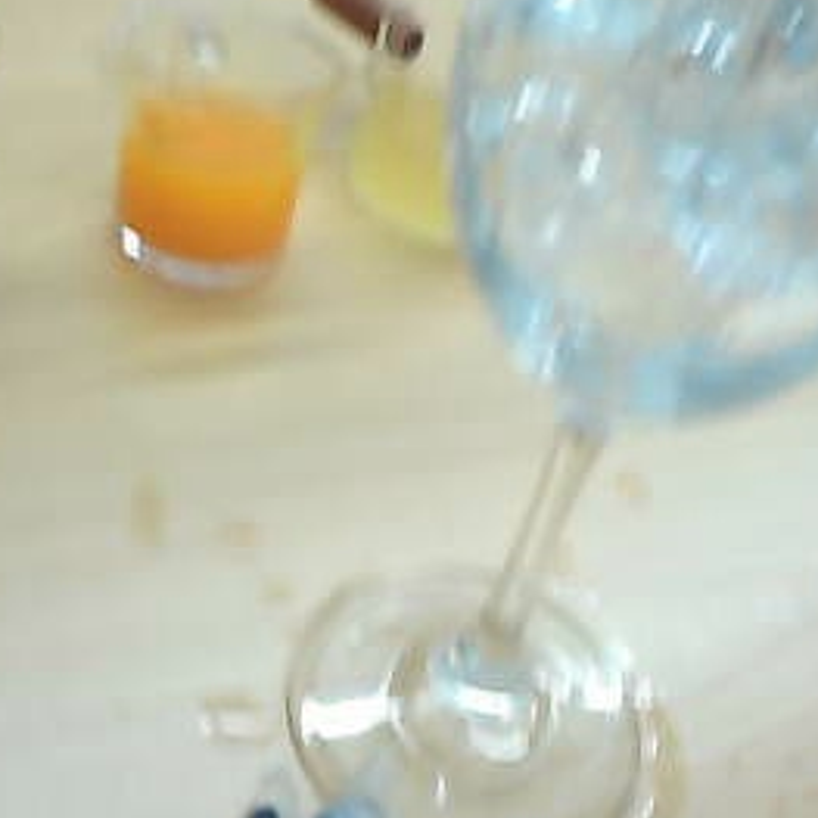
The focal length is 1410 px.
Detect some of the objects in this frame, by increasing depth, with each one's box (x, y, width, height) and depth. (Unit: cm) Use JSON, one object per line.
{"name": "glass of orange juice", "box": [115, 3, 230, 286], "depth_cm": 39.1}
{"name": "glass with yellow liquid", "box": [348, 59, 106, 187], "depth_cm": 43.0}

